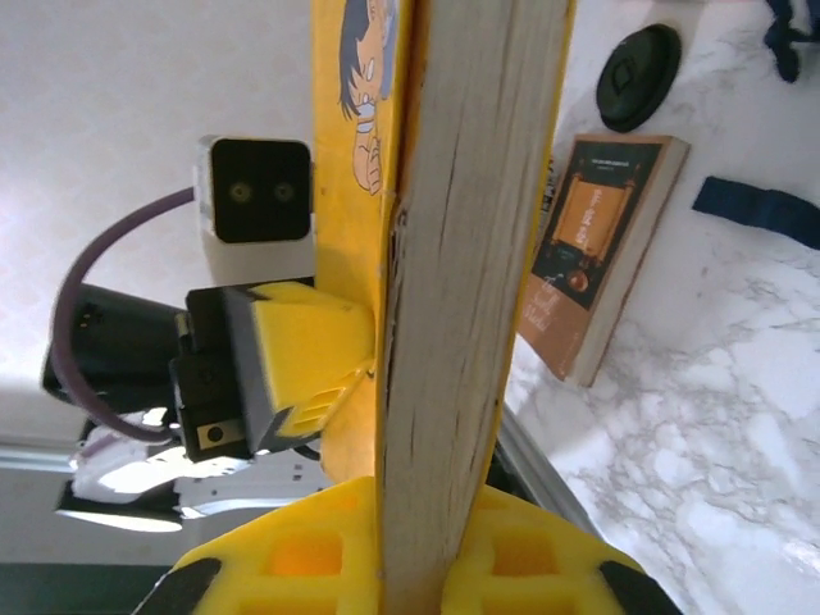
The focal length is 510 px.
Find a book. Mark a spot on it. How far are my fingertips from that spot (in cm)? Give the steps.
Where the fingertips would meet: at (413, 506), depth: about 9.3 cm
Book: at (619, 178), depth: about 42.2 cm
Ahead = object depth - fingertip depth = 42.2 - 9.3 = 32.9 cm
Right of the fingertips: about 17.6 cm
Down from the fingertips: about -14.8 cm
Distance = sqrt(ahead^2 + right^2 + down^2) = sqrt(32.9^2 + 17.6^2 + (-14.8)^2) = 40.1 cm
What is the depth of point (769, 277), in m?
0.301
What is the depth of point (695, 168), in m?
0.369
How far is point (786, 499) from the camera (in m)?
0.269
